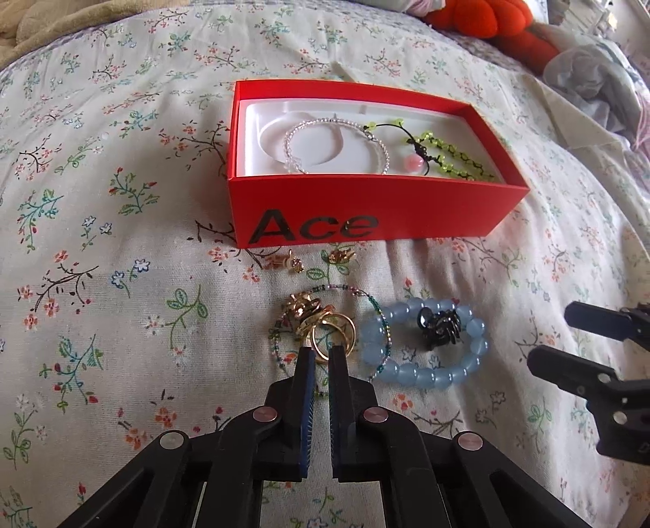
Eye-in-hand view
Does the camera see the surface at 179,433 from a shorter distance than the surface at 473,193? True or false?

true

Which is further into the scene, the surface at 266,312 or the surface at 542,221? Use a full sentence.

Of the surface at 266,312 and the surface at 542,221, the one with the larger depth is the surface at 542,221.

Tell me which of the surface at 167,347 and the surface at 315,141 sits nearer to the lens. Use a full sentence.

Looking at the surface at 167,347 and the surface at 315,141, the camera sits closer to the surface at 167,347.

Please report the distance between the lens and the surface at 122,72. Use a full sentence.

The depth of the surface at 122,72 is 25.6 cm.

